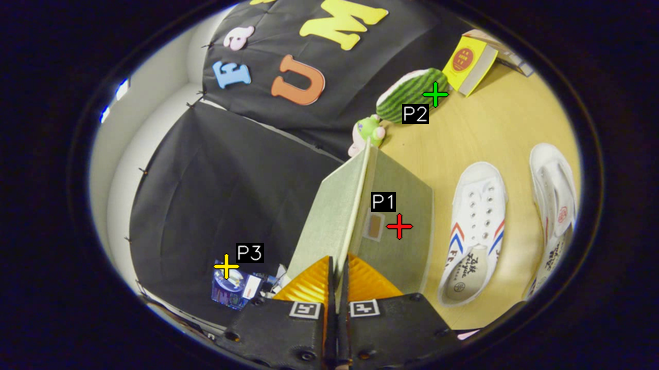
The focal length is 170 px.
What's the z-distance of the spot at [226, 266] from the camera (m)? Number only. 0.695
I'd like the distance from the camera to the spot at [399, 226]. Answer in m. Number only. 0.203
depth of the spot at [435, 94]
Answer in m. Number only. 0.336
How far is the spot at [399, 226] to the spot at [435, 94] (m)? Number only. 0.437
